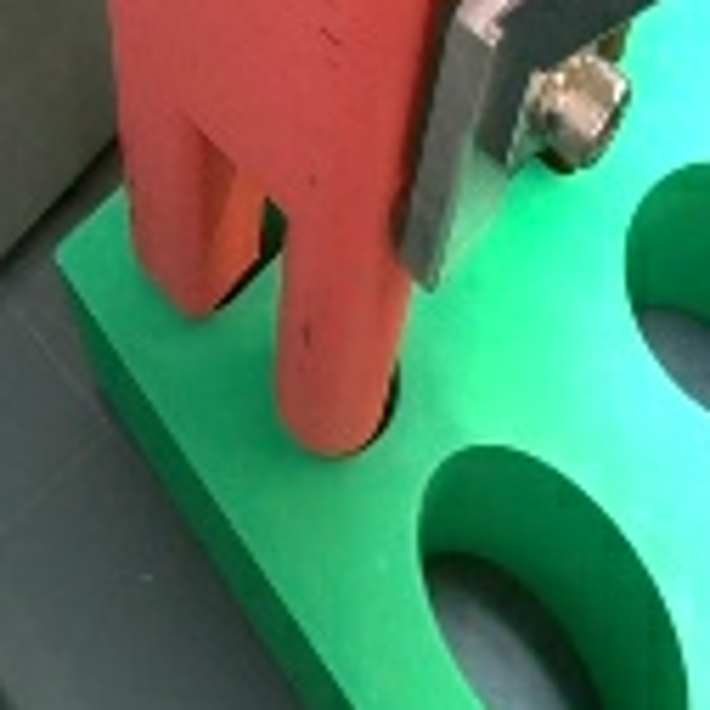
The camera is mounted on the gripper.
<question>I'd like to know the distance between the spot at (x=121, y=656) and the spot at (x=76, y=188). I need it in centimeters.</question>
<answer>11.1 centimeters</answer>
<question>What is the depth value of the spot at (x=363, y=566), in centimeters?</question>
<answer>17.8 centimeters</answer>
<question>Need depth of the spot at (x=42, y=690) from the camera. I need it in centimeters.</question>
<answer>21.4 centimeters</answer>
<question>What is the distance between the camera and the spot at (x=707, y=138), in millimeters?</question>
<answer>219 millimeters</answer>
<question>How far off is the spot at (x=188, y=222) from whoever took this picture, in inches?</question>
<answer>7.0 inches</answer>
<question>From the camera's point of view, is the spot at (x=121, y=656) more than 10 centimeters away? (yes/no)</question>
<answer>Yes</answer>
